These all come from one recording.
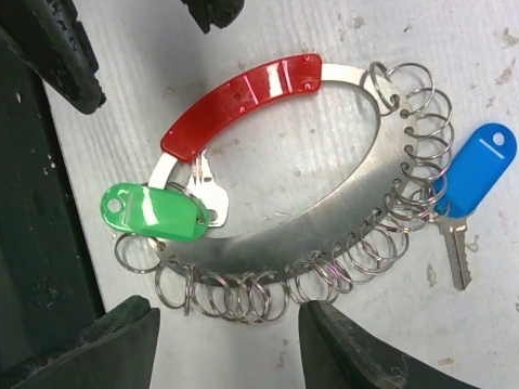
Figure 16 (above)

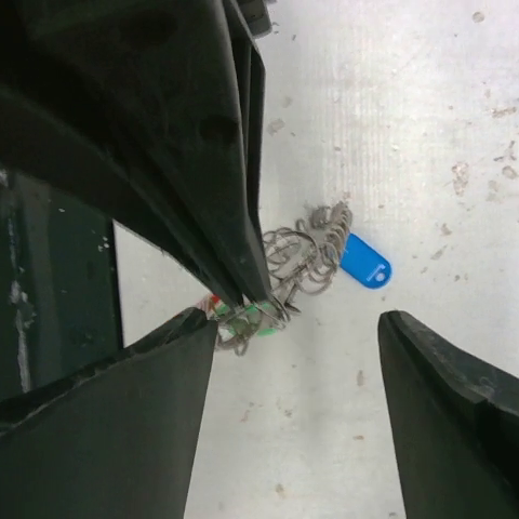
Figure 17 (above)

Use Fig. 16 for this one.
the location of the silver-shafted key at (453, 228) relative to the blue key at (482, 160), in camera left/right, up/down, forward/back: 0.011 m to the left, 0.030 m down and 0.006 m forward
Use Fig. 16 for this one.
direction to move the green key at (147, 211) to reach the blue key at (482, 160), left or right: right
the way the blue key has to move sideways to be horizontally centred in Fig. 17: left.
